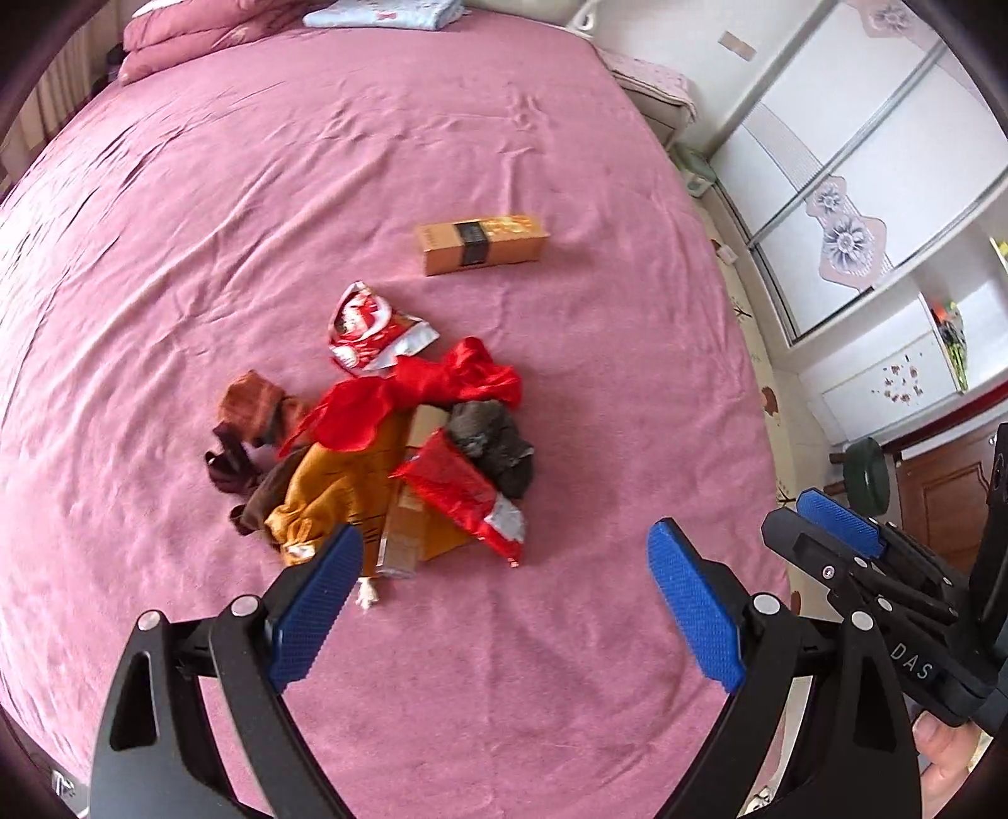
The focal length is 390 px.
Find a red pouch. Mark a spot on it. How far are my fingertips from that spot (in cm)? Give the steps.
Where the fingertips would meet: at (505, 522), depth: about 13.1 cm
Red pouch: at (442, 476), depth: about 23.9 cm
Forward = object depth - fingertip depth = 23.9 - 13.1 = 10.8 cm
Right of the fingertips: about -3.9 cm
Down from the fingertips: about 0.0 cm
Total distance = sqrt(forward^2 + right^2 + down^2) = sqrt(10.8^2 + (-3.9)^2 + 0.0^2) = 11.5 cm
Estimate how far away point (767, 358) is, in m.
1.30
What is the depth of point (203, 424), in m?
0.25
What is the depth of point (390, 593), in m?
0.24
